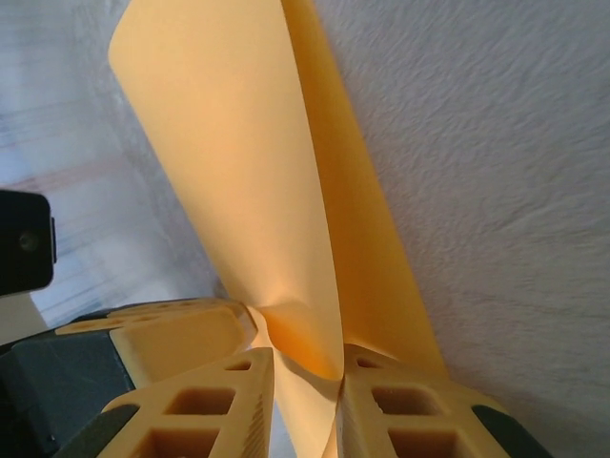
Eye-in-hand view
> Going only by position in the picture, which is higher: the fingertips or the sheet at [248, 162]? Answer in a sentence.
In the picture, the sheet at [248, 162] appears higher than the fingertips.
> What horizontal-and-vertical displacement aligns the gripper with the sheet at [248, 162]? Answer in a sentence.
The horizontal and vertical correction to target the sheet at [248, 162] is 0.016 meters to the left and 0.041 meters up.
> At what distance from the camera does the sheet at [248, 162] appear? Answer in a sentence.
The sheet at [248, 162] is at a depth of 0.105 meters.
